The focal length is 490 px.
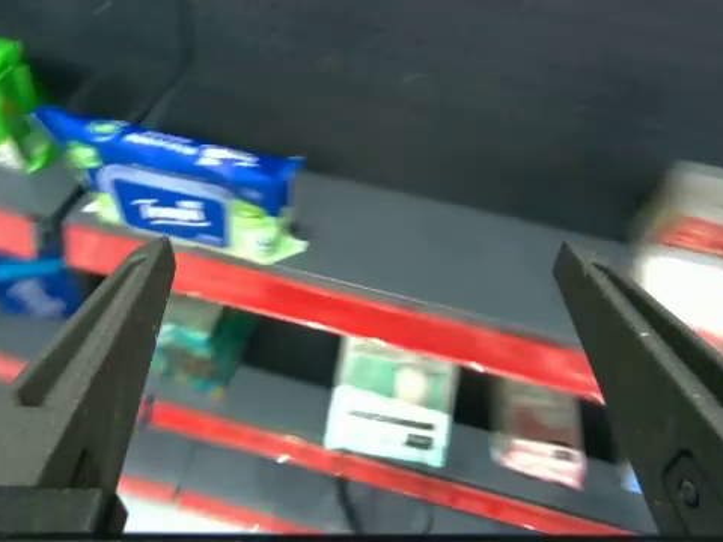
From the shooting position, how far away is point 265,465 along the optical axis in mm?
1072

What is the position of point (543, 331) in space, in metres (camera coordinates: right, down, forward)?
(0.153, 0.052, 0.422)

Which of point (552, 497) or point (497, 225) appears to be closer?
point (497, 225)

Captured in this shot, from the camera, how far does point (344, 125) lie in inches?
20.57

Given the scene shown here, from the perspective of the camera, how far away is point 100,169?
1.204 ft

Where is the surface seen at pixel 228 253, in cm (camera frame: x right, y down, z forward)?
(-11.5, -1.5, 41.5)

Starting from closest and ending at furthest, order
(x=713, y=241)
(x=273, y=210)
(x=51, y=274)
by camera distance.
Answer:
1. (x=273, y=210)
2. (x=713, y=241)
3. (x=51, y=274)

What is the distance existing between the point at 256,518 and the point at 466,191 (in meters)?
0.860

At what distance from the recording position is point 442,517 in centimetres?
106.2

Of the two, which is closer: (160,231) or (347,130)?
(160,231)

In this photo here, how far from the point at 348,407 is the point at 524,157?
42.5 centimetres

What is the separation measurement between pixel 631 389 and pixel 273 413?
71.7 cm

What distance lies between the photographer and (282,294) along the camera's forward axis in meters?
0.427

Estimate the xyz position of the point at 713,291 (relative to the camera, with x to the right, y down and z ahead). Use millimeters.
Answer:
(264, 15, 382)

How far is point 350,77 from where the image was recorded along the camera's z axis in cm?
48.3

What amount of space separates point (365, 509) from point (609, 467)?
51.5 cm

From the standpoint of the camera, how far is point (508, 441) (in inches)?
29.58

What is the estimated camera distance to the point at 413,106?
493 millimetres

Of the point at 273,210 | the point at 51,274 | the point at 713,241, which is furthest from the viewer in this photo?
the point at 51,274

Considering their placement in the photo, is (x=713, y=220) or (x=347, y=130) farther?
(x=347, y=130)

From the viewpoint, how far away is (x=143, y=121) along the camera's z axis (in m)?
0.533

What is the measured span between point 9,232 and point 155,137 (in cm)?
20.2

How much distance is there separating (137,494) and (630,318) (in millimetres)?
1197
